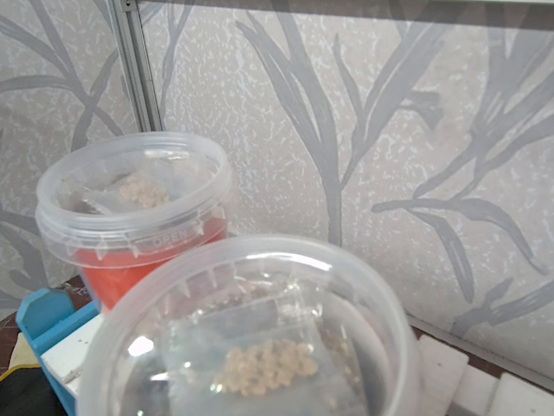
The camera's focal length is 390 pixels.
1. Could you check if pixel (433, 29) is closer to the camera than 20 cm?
No
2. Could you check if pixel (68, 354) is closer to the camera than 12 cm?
No
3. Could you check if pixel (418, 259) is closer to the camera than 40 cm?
No
